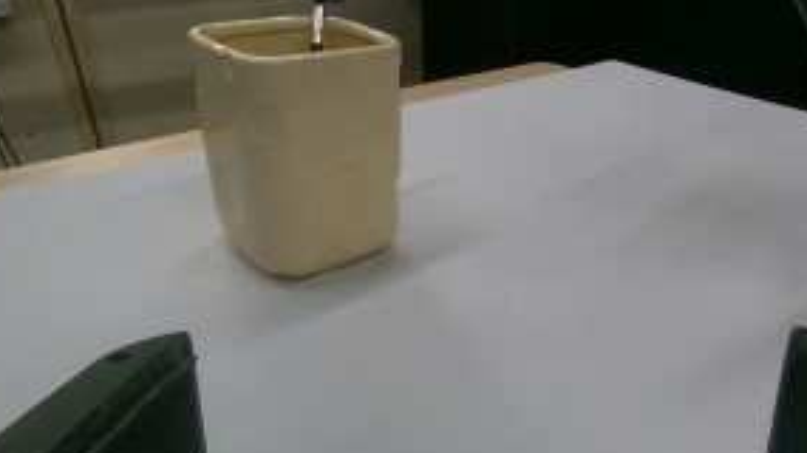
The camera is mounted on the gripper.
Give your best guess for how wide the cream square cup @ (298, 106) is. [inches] Approx. 3.7 inches
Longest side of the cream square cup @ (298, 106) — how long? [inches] Approx. 5.4 inches
